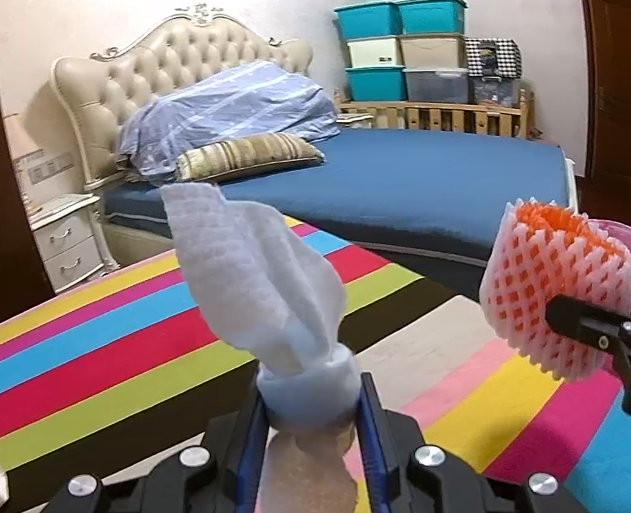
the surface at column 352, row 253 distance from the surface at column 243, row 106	63.7in
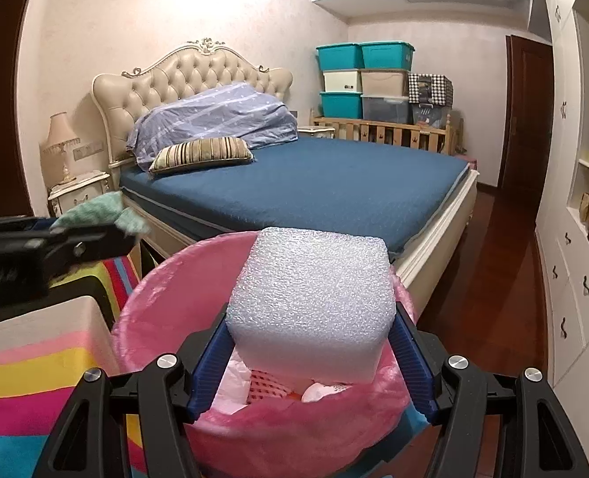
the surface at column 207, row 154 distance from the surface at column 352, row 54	96.1in
